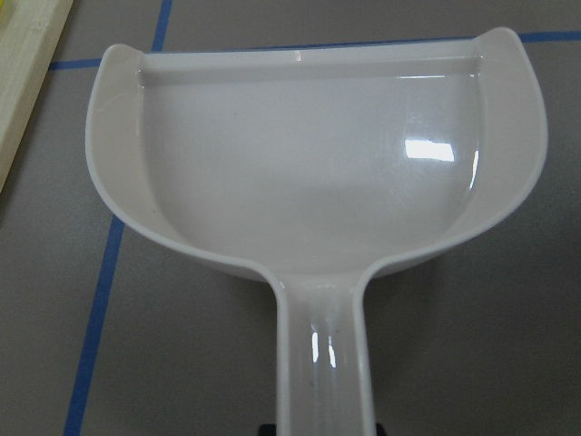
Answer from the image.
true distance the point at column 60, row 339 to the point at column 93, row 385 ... 40 millimetres
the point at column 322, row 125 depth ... 251 millimetres
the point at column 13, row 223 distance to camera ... 310 millimetres
